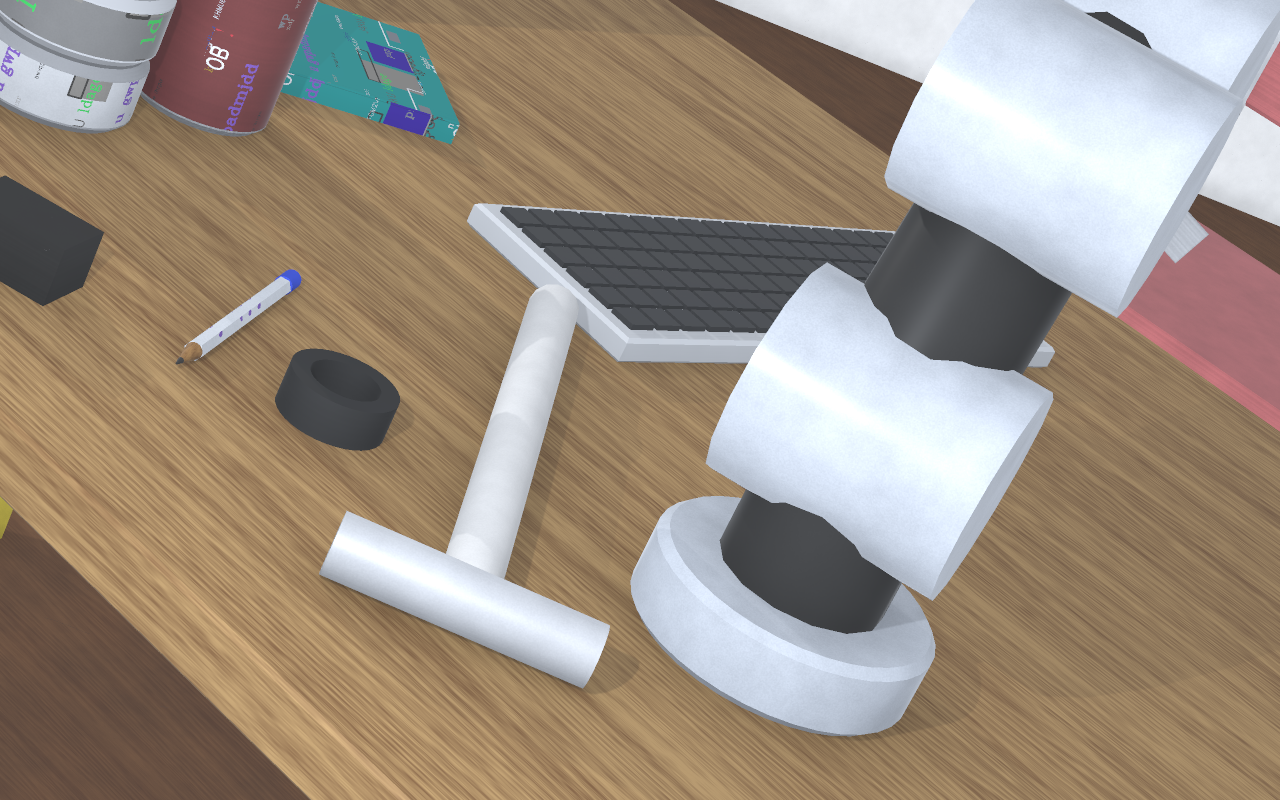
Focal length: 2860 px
Operator: If I'm looking through this camera, how far away is the spot at pixel (1083, 303) in centimetres? Leave out the unit.
Robot: 179
Operator: I'd like the distance from the camera to the hammer at (487, 525). Answer in centimetres. Leave out the unit.
Robot: 113
Operator: the depth at the pencil at (240, 316) in centimetres? Leave out the unit.
Robot: 124
Operator: Could you estimate how far the spot at pixel (225, 106) is from the camera in centimetres? Leave out the unit.
Robot: 142
Operator: At what distance from the camera does the spot at pixel (727, 557) appear in centimetres? Leave out the unit.
Robot: 117
Operator: What's the distance to the spot at pixel (1228, 422) from the camera position in centimetres? Leave out the unit.
Robot: 171
Operator: depth from camera for the spot at pixel (1012, 133)
Answer in centimetres. Leave out the unit.
Robot: 108
